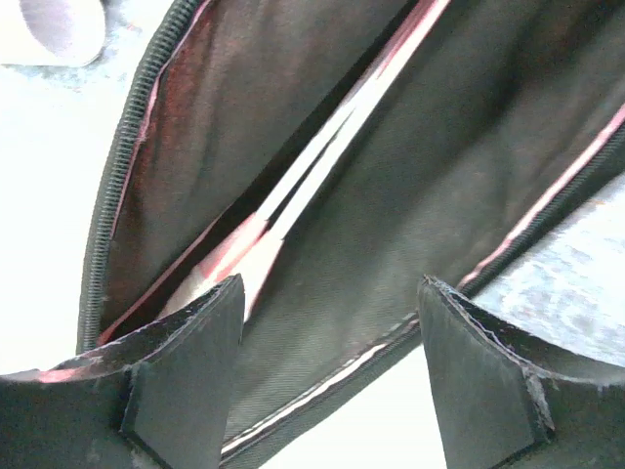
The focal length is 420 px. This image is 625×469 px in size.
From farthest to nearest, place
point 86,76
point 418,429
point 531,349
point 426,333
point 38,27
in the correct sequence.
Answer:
point 86,76 → point 38,27 → point 418,429 → point 426,333 → point 531,349

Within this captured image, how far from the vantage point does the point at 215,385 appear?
11.1 cm

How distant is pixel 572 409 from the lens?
0.051m

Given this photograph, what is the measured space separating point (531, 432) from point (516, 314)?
0.577ft

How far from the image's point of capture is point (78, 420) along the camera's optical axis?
5.4 cm

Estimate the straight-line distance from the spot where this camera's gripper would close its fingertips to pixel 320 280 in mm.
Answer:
110

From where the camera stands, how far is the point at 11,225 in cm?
35.4

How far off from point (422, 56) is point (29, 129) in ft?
1.024

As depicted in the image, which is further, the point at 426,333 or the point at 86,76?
the point at 86,76

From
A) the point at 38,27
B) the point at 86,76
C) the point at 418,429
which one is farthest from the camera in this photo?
the point at 86,76

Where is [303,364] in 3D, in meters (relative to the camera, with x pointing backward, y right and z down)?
(-0.260, -0.005, 0.080)

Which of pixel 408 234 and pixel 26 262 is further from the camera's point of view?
pixel 26 262

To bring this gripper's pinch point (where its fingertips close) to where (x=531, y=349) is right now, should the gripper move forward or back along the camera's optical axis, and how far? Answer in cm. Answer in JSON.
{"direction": "back", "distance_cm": 7.0}

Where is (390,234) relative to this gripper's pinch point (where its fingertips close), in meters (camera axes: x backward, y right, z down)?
(-0.095, 0.039, -0.018)

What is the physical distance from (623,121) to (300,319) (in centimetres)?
20.7

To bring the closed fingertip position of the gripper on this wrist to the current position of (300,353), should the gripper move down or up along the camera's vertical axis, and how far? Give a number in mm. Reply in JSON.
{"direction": "down", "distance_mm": 56}

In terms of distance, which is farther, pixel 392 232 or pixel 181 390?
pixel 392 232

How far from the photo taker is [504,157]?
22.5cm

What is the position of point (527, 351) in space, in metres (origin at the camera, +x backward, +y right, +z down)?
(-0.079, 0.042, 0.023)

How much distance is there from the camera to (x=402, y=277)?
0.241 meters

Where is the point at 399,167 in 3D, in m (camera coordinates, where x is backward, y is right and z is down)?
(-0.245, 0.051, -0.039)

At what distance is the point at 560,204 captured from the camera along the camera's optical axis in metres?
0.214

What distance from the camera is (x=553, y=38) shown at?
21.7cm

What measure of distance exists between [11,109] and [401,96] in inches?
12.69

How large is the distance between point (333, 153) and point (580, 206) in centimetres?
13.9

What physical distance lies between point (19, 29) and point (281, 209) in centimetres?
20.6

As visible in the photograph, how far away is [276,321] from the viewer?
26.7cm
